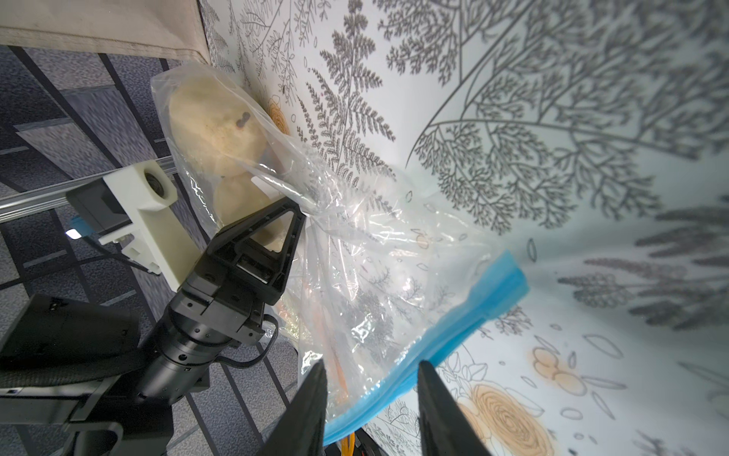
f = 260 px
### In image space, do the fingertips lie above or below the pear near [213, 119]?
Below.

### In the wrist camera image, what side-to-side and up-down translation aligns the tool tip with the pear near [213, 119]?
Left: 4.7 inches / up: 2.8 inches.

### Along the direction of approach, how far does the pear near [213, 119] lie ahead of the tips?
5.7 inches.

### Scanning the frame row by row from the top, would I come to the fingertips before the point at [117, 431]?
Yes.

